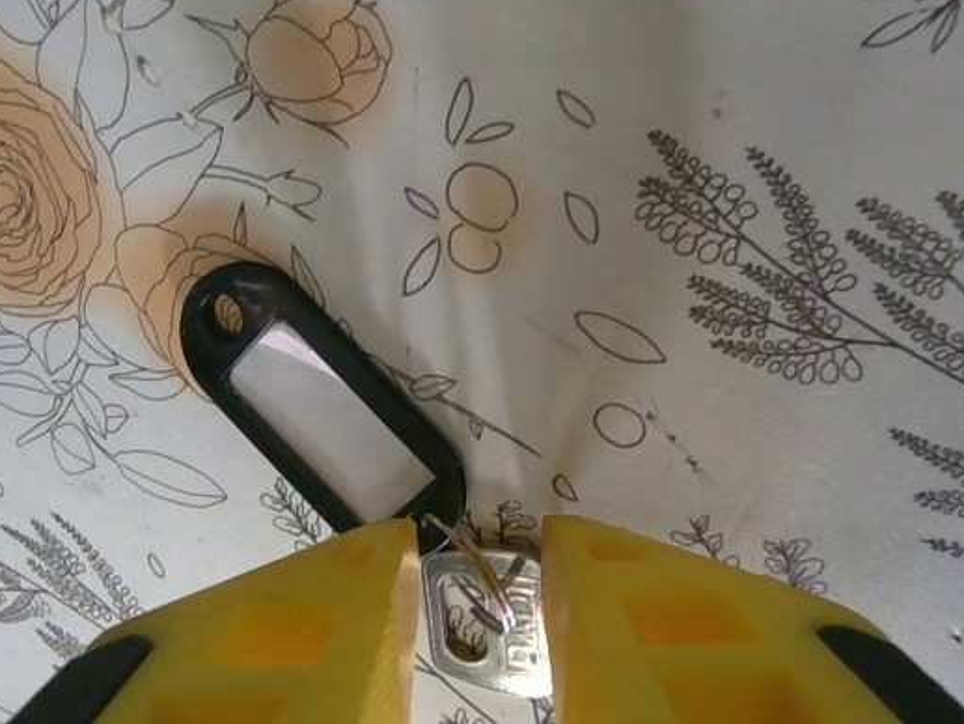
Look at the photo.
If the silver key at (495, 644) and the white label at (327, 389) exchange spots in this image, where does the white label at (327, 389) sit relative to the silver key at (495, 644), left or right?
Right
Which side should I shove the white label at (327, 389) from, right or left, so it slides out of the frame across the closer side edge?
Right
